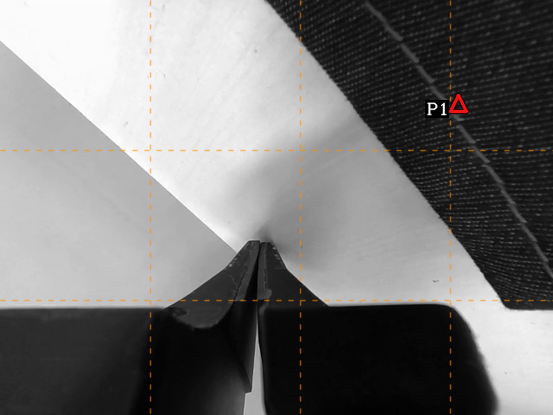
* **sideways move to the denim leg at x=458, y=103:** 4.7 centimeters to the right
